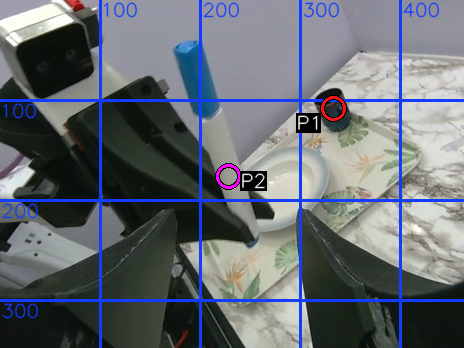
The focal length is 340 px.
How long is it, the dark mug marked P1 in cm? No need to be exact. My estimate is 9 cm.
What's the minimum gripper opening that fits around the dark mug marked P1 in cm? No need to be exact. About 6 cm, judging by the image.
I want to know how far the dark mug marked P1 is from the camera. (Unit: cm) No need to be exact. Looks like 71 cm.
